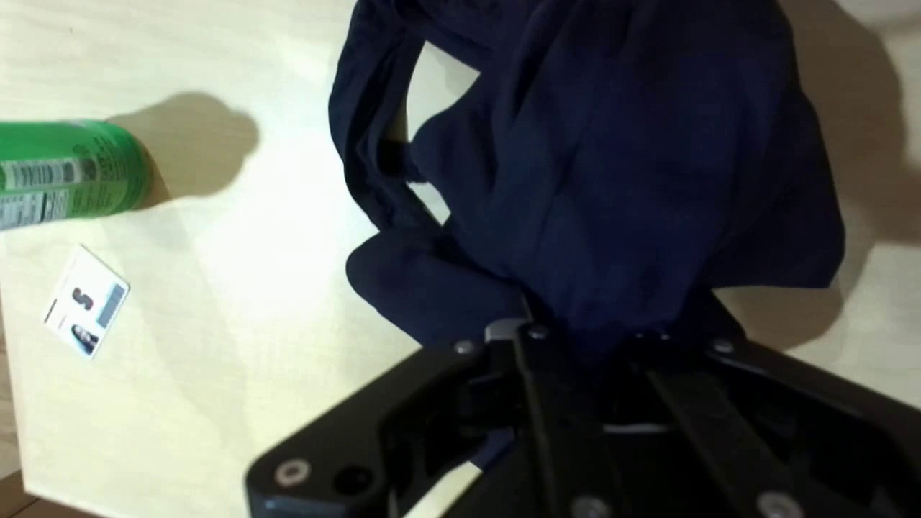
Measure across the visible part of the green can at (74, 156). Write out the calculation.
Real span ≈ 6.0 cm
Endpoints: (74, 121), (76, 217)
Apparent span = √((76 − 74)² + (217 − 121)²) = 96 px
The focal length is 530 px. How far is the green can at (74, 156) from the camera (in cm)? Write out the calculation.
Distance from the camera = focal length × real span / apparent span = 530 × 6.0 / 96 = 33.1 cm
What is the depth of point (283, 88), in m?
0.339
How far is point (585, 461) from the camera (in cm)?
7.7
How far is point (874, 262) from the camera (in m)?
0.281
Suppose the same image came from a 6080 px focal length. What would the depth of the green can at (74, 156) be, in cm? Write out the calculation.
Distance from the camera = focal length × real span / apparent span = 6080 × 6.0 / 96 = 380.0 cm
